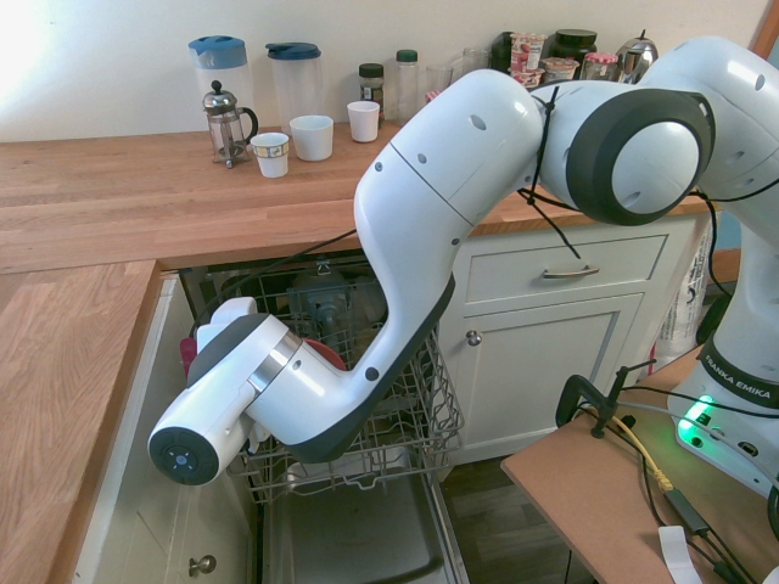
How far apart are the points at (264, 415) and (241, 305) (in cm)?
19.7
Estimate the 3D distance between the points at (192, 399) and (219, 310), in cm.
18.4
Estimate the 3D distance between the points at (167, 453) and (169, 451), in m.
0.003
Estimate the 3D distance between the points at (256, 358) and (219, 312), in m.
0.181
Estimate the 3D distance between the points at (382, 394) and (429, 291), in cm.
12.2
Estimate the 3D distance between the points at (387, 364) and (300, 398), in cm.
9.6
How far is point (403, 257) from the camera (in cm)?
39.2
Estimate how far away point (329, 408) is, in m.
0.475
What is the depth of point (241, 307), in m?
0.621
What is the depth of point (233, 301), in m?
0.648
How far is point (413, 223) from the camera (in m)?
0.376
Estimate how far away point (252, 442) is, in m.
0.633
